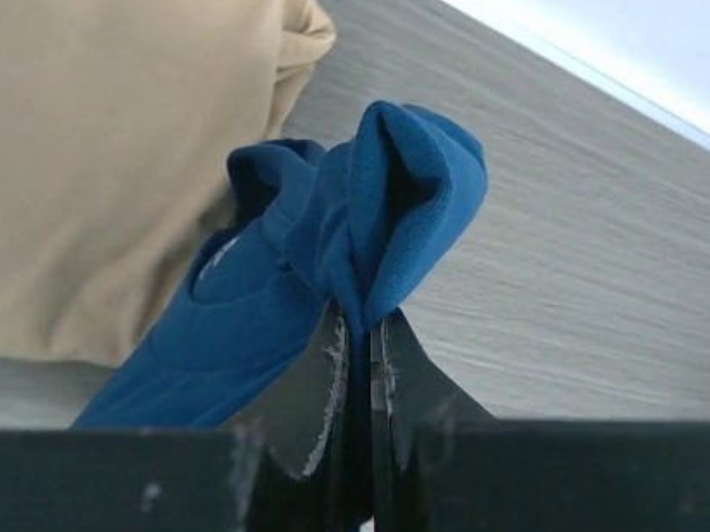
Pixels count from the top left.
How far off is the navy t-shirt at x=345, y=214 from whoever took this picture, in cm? 14.3
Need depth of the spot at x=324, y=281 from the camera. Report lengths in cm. 14.0
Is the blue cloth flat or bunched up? The blue cloth is bunched up where the gripper pinches it.
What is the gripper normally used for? Grasping and holding objects.
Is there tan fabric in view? Yes, there is tan fabric on the left.
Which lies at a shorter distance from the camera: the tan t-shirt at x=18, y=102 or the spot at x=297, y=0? tan t-shirt at x=18, y=102
